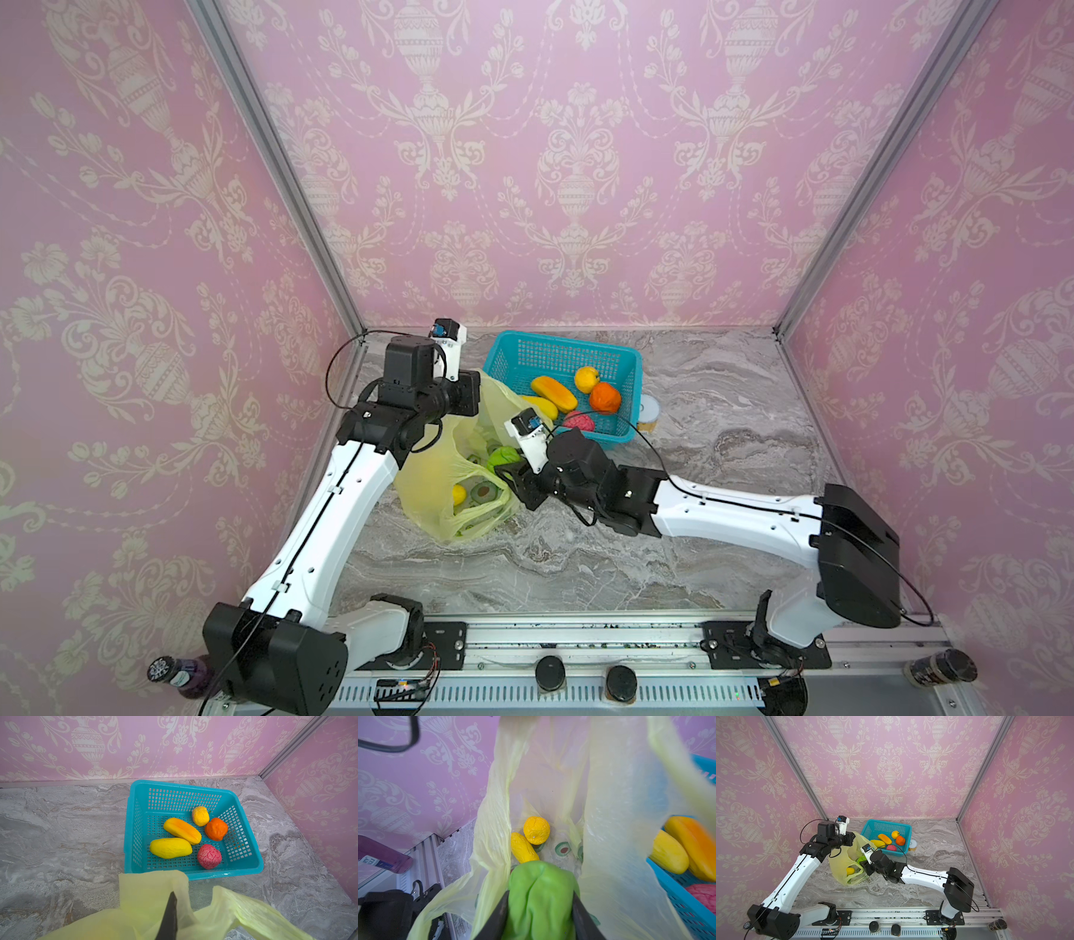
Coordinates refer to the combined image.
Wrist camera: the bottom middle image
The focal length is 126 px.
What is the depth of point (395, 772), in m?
0.346
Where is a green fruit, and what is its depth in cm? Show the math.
Location: (540, 900)
Opposite edges: (508, 899), (572, 905)
Size in pixels = sqrt((572 - 508)**2 + (905 - 899)**2) = 64 px
True size ~ 3.7 cm
Depth = focal length * true size / size in pixels = 126 * 3.7 / 64 = 7.3 cm
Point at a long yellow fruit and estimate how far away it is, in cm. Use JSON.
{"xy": [523, 848], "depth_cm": 30.6}
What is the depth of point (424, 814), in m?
0.437
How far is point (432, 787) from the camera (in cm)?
41.5
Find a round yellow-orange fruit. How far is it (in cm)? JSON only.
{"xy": [536, 830], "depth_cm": 30.6}
